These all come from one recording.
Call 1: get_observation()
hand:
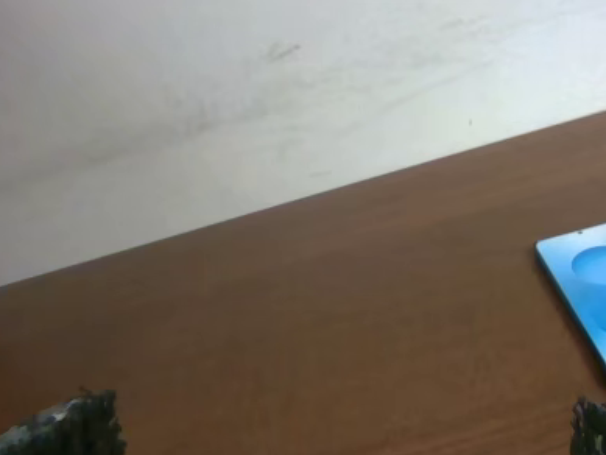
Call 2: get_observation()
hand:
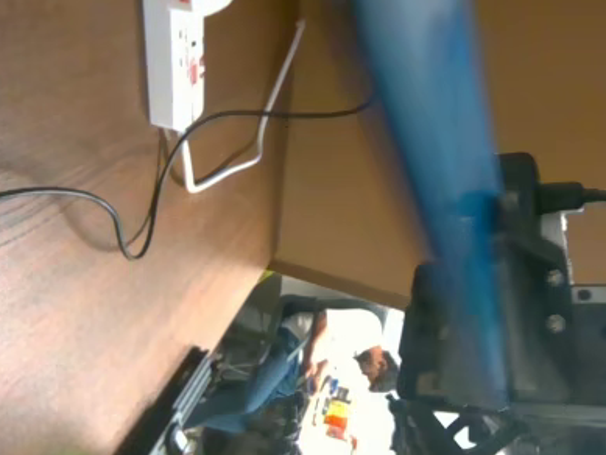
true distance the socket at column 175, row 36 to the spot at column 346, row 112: 43.3 centimetres
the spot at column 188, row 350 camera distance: 68.5 centimetres
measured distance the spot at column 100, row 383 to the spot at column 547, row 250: 43.6 centimetres
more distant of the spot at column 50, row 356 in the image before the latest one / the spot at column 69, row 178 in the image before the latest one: the spot at column 69, row 178 in the image before the latest one
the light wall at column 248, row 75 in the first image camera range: 58.4 centimetres
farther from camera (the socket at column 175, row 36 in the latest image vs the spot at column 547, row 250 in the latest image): the socket at column 175, row 36 in the latest image
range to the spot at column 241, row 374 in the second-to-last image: 39.0 centimetres
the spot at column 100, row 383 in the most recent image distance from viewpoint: 49.1 centimetres
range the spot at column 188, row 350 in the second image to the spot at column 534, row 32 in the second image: 63.8 centimetres
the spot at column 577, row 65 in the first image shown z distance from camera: 55.0 centimetres
